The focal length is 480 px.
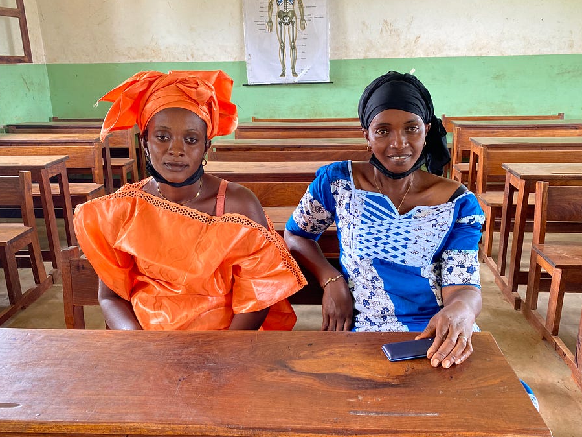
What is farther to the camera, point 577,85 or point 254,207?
point 577,85

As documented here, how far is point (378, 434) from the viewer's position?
700 mm

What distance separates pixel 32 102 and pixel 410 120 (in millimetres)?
6020

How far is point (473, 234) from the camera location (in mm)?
1306

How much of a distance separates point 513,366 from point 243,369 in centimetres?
183

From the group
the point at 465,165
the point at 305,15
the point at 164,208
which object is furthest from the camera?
the point at 305,15

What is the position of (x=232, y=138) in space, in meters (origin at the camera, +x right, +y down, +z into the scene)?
(-0.82, -1.11, 6.59)

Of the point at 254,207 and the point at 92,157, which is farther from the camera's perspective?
the point at 92,157

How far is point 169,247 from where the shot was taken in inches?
49.6

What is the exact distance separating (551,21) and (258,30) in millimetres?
3633

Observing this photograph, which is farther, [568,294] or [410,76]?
[568,294]

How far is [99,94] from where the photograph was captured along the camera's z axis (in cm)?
632

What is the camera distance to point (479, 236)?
133 cm

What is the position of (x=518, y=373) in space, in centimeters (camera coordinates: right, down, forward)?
(104, 71, 219)

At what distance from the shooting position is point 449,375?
83 cm

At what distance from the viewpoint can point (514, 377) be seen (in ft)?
2.70

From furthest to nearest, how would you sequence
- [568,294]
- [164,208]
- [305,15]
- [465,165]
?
[305,15] > [465,165] > [568,294] > [164,208]

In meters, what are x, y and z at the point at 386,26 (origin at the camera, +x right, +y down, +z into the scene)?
(1.21, -2.44, 6.01)

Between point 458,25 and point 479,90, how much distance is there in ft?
2.83

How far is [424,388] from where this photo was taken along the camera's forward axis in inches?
31.5

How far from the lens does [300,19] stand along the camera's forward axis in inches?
236

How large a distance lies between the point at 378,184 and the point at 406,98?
0.85 ft

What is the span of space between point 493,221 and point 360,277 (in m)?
2.34
